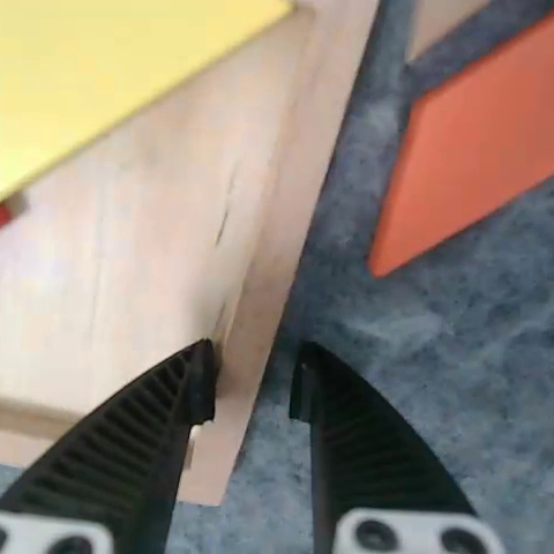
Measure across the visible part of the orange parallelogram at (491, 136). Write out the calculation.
True size ≈ 2.6 cm
Opposite edges: (454, 76), (524, 189)
Size in the image = √((524 - 454)² + (189 - 76)²) = 133 px
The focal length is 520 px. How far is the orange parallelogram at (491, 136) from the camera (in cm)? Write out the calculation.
Depth = focal length × true size / size in the image = 520 × 2.6 / 133 = 10.2 cm
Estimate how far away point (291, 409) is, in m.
0.119
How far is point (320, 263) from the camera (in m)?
0.117
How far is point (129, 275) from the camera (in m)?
0.117
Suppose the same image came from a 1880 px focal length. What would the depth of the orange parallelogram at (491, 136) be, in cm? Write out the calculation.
Depth = focal length × true size / size in the image = 1880 × 2.6 / 133 = 36.8 cm
